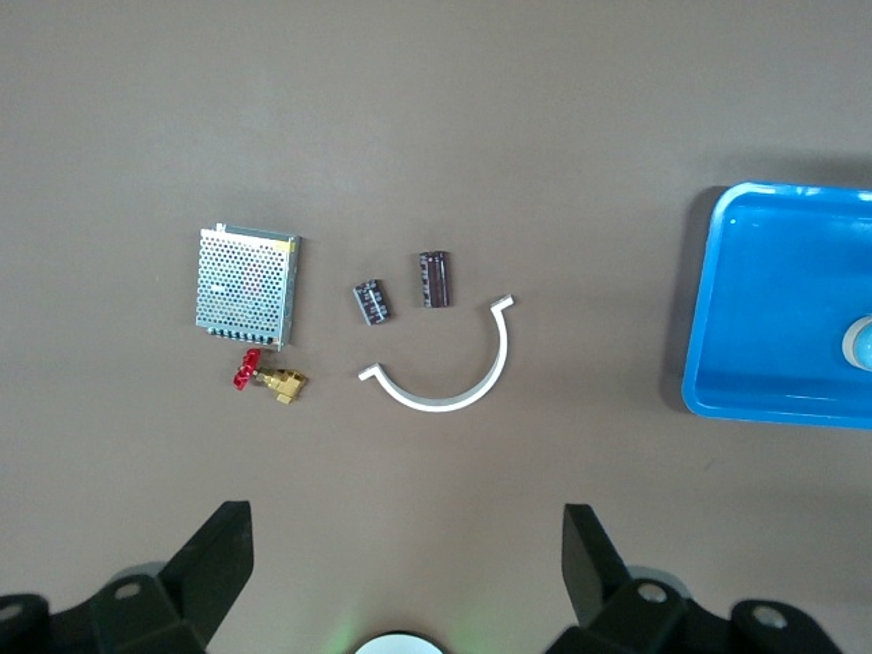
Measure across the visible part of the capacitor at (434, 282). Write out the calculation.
Physical size ≈ 6.2 cm
Edges: (433, 251), (436, 307)
Size in pixels = √((436 - 433)² + (307 - 251)²) = 56 px
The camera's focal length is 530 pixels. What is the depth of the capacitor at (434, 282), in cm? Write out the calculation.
Distance from the camera = focal length · physical size / size in pixels = 530 · 6.2 / 56 = 58.7 cm
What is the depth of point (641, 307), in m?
0.613
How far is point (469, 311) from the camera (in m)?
0.619
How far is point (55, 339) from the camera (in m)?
0.641
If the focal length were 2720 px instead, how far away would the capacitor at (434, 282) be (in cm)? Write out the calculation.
Distance from the camera = focal length · physical size / size in pixels = 2720 · 6.2 / 56 = 301.1 cm
